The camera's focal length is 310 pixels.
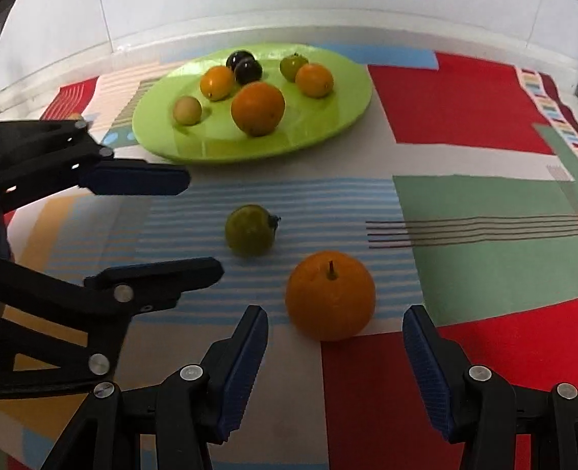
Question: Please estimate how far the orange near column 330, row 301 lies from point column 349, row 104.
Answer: around 177 mm

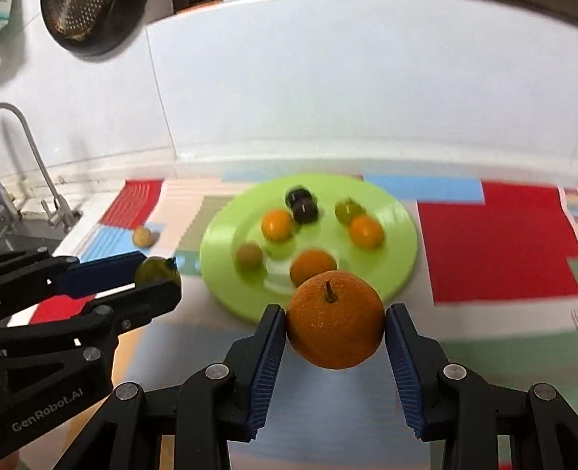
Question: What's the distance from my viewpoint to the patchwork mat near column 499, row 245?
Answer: around 283 mm

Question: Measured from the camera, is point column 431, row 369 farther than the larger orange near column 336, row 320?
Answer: no

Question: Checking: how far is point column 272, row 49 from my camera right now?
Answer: around 316 mm

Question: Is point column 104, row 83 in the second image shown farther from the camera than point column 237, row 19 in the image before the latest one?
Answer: yes

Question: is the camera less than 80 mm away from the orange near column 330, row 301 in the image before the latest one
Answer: no

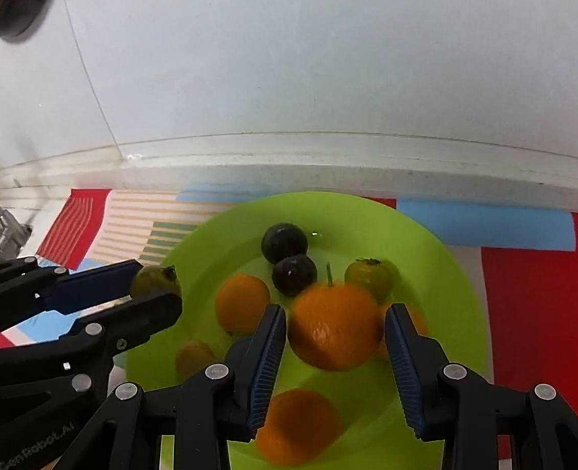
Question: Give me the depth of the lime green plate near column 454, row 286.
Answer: around 168 mm

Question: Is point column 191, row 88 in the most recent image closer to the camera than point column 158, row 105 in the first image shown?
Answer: yes

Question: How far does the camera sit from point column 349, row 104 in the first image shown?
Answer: around 236 mm

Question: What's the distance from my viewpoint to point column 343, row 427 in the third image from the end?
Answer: around 117 mm

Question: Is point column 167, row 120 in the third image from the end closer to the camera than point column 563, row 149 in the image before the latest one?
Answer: yes

